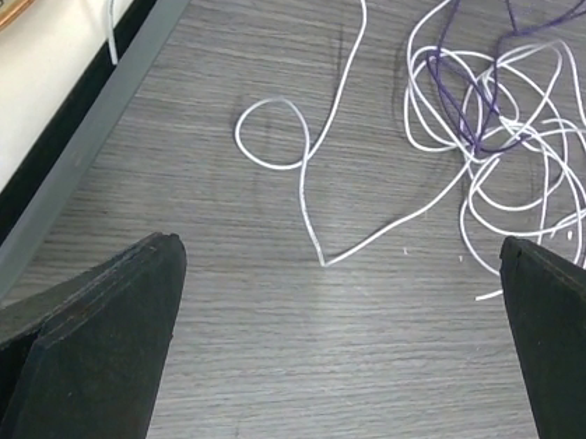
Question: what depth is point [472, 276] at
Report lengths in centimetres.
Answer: ~28.9 cm

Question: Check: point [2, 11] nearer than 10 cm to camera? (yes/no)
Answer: No

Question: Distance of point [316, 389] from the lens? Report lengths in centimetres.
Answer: ~26.1 cm

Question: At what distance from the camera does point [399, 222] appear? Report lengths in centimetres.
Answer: ~27.5 cm

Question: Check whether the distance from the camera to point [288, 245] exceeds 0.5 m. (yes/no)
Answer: No

